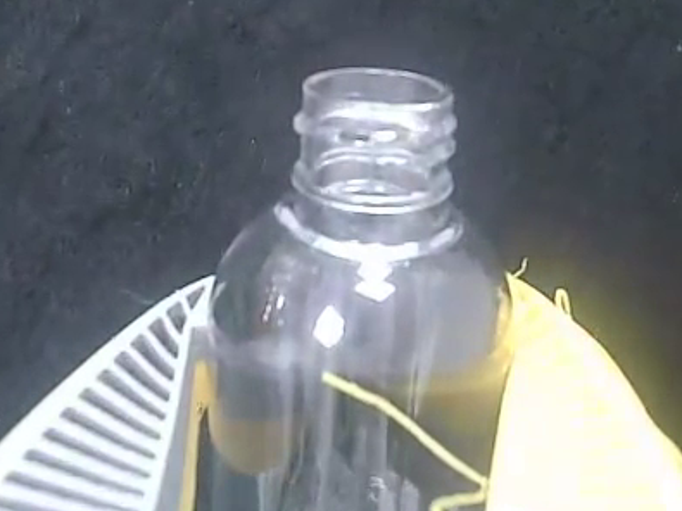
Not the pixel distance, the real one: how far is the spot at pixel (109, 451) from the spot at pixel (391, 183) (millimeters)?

49

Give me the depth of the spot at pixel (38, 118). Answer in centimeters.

17.6

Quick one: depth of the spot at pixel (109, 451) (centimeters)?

9.5

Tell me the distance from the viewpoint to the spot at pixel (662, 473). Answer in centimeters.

9.1

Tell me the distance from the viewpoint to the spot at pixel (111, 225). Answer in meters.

0.174

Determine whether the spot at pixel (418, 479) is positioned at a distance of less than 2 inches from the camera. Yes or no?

no

